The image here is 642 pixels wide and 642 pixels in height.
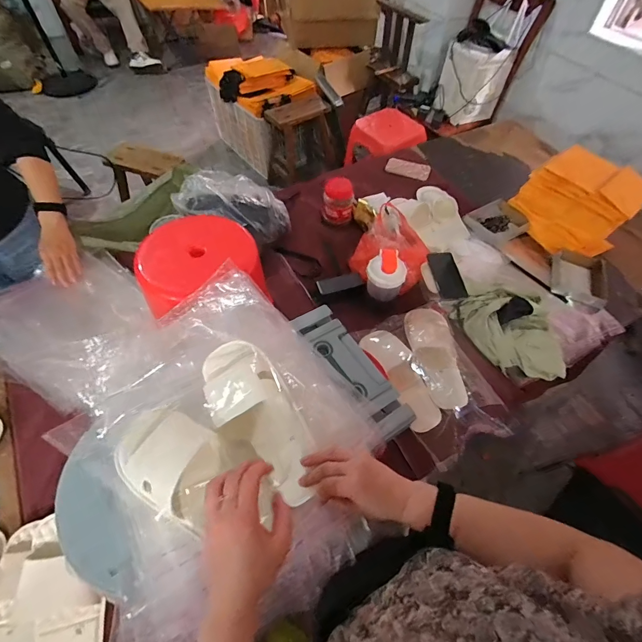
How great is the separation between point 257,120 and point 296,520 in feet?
8.239

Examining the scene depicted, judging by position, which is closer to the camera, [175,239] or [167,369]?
[167,369]

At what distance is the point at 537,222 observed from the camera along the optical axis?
4.343 feet

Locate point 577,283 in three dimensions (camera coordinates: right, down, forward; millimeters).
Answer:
(934, -138, 1258)

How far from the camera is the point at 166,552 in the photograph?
1.573 ft

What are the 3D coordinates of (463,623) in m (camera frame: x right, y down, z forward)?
(0.110, 0.232, 0.279)

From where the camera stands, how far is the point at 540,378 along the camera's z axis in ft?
3.117

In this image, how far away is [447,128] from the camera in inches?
98.31

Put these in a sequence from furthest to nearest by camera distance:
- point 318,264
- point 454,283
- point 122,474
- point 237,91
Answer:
point 237,91, point 318,264, point 454,283, point 122,474

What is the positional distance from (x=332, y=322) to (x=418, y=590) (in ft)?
1.637

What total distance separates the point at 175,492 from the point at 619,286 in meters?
1.505

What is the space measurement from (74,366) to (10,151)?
1.973 ft

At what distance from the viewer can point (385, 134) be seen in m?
2.142

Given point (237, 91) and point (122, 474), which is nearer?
point (122, 474)

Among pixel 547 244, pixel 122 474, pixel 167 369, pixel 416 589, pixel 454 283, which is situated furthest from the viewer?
pixel 547 244

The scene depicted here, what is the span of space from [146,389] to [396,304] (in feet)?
2.418

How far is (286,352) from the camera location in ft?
2.061

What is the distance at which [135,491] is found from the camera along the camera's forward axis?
1.654ft

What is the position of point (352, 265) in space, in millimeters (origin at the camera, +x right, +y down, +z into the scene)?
(99, -172, 1085)

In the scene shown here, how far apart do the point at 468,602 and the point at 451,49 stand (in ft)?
9.412

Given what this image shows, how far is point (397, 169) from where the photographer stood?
1546 millimetres

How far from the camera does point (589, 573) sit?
381 mm

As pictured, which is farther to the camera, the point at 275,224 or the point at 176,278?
the point at 275,224
